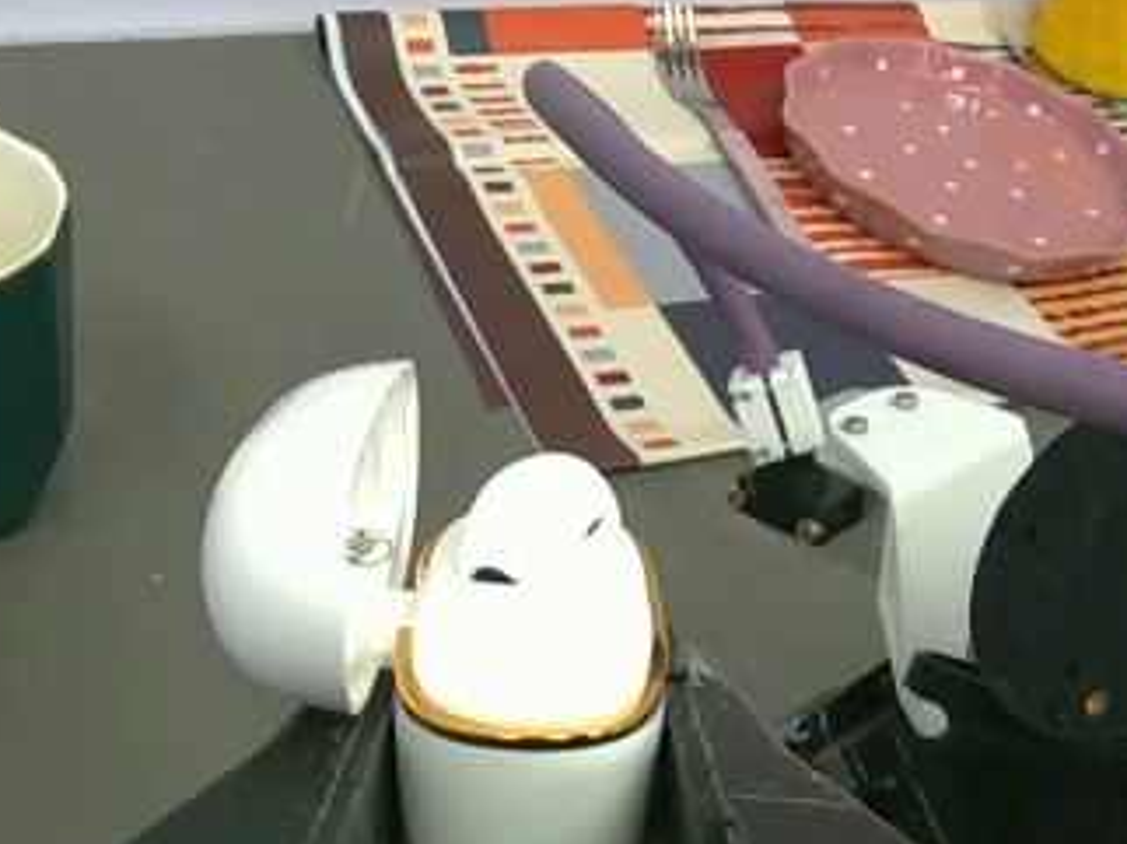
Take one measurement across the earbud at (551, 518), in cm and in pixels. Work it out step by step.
Real size ≈ 1.4 cm
Edge pixels: (467, 518), (617, 518)
Apparent size = 617 - 467 = 150 px
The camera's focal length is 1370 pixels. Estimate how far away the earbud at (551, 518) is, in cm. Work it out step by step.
Distance from the camera = focal length · real size / apparent size = 1370 · 1.4 / 150 = 12.8 cm
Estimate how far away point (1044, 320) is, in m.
0.62
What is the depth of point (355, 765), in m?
0.11
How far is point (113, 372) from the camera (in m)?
0.50
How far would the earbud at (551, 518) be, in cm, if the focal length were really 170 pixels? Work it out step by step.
Distance from the camera = focal length · real size / apparent size = 170 · 1.4 / 150 = 1.6 cm
